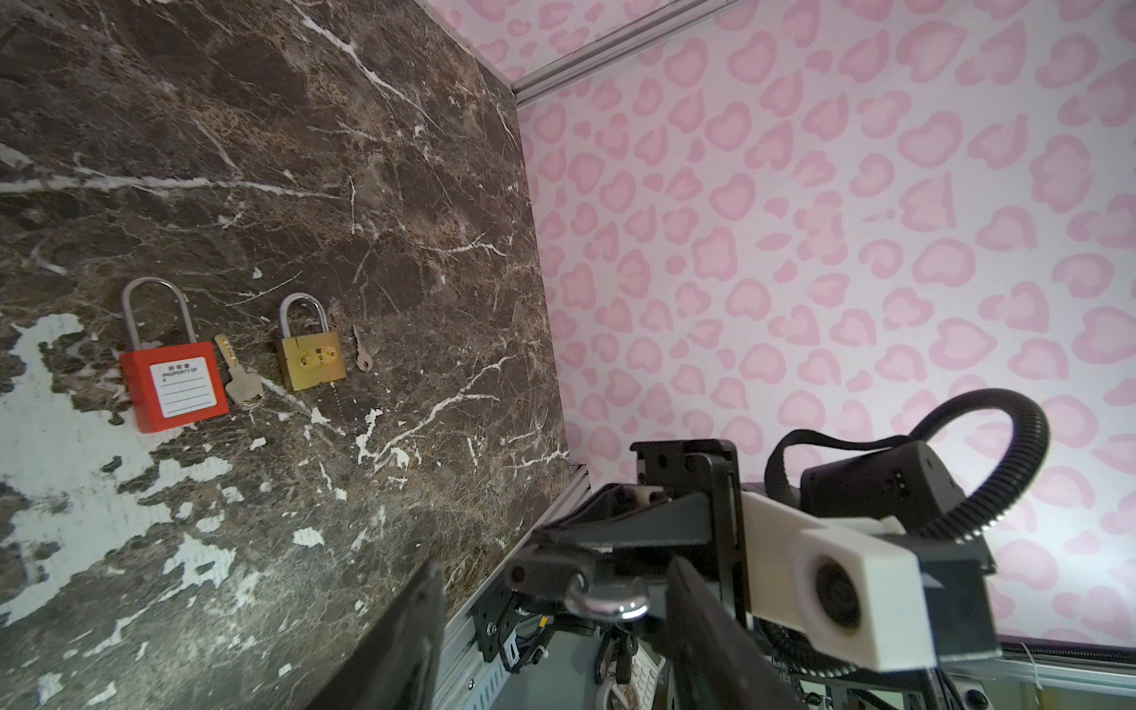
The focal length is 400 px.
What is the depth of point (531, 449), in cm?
65.1
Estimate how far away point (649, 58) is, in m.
0.712
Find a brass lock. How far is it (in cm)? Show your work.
Pixel: (309, 356)
Edge pixels: (294, 293), (318, 384)
Size in the image = sqrt((318 - 294)**2 + (384 - 293)**2) = 94 px
Actual size ~ 7.4 cm
Distance from the camera = focal length * actual size / size in the image = 400 * 7.4 / 94 = 31.5 cm
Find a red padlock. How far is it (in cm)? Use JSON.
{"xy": [171, 376], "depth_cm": 23.7}
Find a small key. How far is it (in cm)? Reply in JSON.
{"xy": [246, 388], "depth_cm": 28.7}
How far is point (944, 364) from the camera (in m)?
0.603
